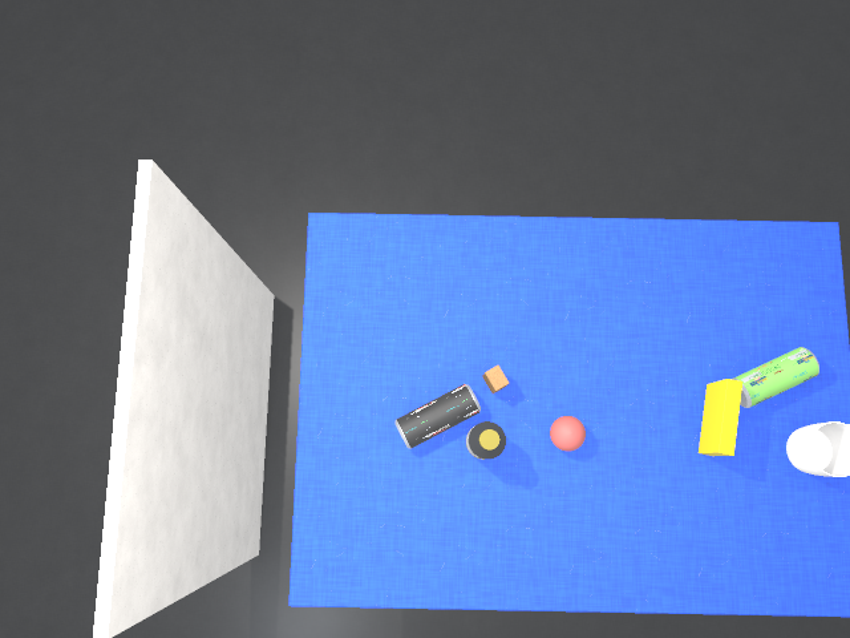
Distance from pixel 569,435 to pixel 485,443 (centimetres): 15
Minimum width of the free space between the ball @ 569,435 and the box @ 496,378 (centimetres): 9
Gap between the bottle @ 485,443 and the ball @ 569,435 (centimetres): 8
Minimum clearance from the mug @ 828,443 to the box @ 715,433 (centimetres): 11
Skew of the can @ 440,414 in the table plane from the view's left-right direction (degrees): 27
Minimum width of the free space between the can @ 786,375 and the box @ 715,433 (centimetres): 1
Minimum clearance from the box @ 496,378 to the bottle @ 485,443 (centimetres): 5
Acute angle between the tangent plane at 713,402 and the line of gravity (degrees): 0
